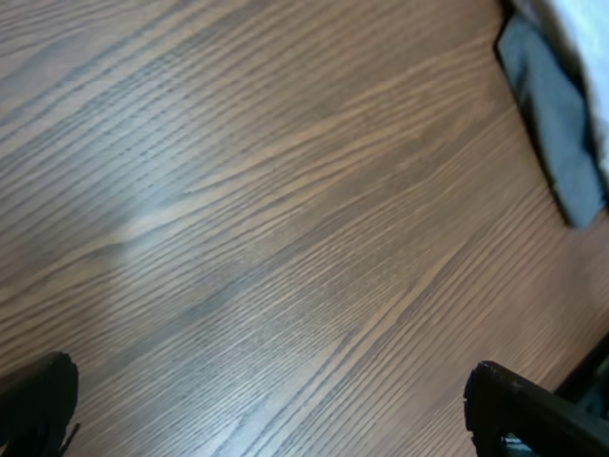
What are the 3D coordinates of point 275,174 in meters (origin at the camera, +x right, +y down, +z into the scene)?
(-0.022, -0.041, 0.312)

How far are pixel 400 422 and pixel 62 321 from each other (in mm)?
285

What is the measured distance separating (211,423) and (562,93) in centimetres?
43.5

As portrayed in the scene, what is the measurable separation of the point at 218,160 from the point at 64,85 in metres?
0.108

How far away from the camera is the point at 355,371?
344 millimetres

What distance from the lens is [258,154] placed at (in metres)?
0.305

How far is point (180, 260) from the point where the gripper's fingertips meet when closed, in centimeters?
20.2

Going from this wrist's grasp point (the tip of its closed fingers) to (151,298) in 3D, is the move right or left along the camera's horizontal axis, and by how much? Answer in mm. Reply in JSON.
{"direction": "left", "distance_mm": 96}

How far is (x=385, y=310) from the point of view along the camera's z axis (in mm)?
357

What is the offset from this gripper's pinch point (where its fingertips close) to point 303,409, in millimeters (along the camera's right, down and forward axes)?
(7, 108, 229)

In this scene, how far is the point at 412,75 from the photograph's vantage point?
1.207 feet

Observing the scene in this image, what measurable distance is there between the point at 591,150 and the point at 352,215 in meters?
0.289

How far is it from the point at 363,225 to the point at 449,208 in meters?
0.095

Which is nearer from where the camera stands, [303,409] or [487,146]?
[303,409]

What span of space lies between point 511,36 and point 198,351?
0.399 meters

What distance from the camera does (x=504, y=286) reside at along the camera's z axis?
41.9 centimetres

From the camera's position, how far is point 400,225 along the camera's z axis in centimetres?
36.3

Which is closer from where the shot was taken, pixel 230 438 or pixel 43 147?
pixel 43 147

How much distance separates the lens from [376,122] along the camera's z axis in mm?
351

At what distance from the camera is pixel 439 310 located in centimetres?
38.3

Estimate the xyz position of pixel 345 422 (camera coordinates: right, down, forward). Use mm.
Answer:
(33, 159, 340)

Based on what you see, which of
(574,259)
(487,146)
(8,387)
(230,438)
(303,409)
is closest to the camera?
(8,387)

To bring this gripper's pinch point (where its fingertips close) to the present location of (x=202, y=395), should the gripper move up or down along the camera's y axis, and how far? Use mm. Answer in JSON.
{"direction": "down", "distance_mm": 85}

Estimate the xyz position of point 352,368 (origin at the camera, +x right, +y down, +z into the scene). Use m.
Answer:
(0.039, 0.116, 0.343)

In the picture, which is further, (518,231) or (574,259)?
(574,259)

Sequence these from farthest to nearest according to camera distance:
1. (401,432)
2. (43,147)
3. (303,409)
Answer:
(401,432)
(303,409)
(43,147)

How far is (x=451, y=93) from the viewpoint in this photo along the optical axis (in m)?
0.388
